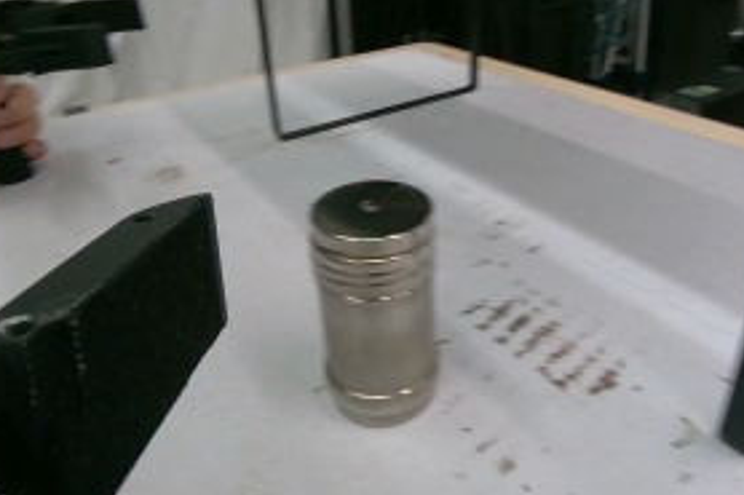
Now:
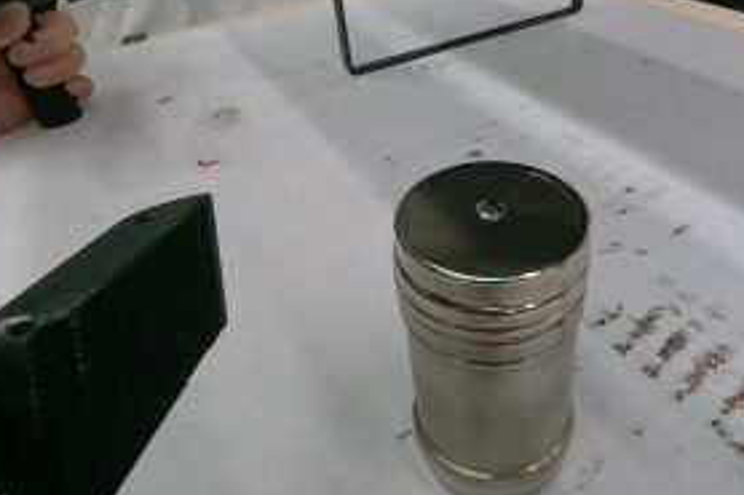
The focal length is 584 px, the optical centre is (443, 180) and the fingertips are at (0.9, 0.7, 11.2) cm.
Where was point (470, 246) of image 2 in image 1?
[357, 223]
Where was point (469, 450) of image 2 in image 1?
[363, 377]
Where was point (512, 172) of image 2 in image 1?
[388, 186]
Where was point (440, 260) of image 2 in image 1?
[340, 232]
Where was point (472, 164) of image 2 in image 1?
[362, 182]
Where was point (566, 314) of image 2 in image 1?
[419, 266]
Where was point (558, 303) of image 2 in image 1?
[413, 256]
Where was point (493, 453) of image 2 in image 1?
[378, 376]
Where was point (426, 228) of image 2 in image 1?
[331, 216]
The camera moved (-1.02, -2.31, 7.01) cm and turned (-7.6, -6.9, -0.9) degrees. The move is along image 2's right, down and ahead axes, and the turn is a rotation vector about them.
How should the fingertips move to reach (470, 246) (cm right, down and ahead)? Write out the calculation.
Match in image 1: (357, 223)
Lens distortion: small
With the camera's turn undone = (357, 223) rotated by (7.6, 6.9, 0.9) degrees = (428, 144)
Disparity in y = 144 - 246 = -102 px
Pixels from centre = 144 - 180 = -36 px
Depth = (focal length × move down - pixels from centre × move ahead) / disparity = (584 × (-2.31) - (-36) × 7.01) / (-102) = (-1349.04 - (-252.36)) / (-102) = -1096.68 / (-102) = 10.8 cm
Right of the camera = (x - centre x) × depth / focal length = (470 - 443) × 10.8 / 584 = 0.5 cm
Down from the camera = (y - centre y) × depth / focal length = (246 - 180) × 10.8 / 584 = 1.2 cm
From the fingertips = (right, down, depth) - fingertips = (0.5, 1.2, 10.8) - (0.9, 0.7, 11.2) = (-0.4, 0.5, -0.4) cm
Between the fingers? yes
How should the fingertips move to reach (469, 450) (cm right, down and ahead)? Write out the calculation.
Match in image 1: (363, 377)
Lens distortion: small
With the camera's turn undone = (363, 377) rotated by (7.6, 6.9, 0.9) degrees = (433, 292)
Disparity in y = 292 - 450 = -158 px
Pixels from centre = 292 - 180 = 112 px
Depth = (focal length × move down - pixels from centre × move ahead) / disparity = (584 × (-2.31) - 112 × 7.01) / (-158) = (-1349.04 - 785.12) / (-158) = -2134.16 / (-158) = 13.5 cm
Right of the camera = (x - centre x) × depth / focal length = (469 - 443) × 13.5 / 584 = 0.6 cm
Down from the camera = (y - centre y) × depth / focal length = (450 - 180) × 13.5 / 584 = 6.2 cm
From the fingertips = (right, down, depth) - fingertips = (0.6, 6.2, 13.5) - (0.9, 0.7, 11.2) = (-0.3, 5.5, 2.3) cm
Between the fingers? no
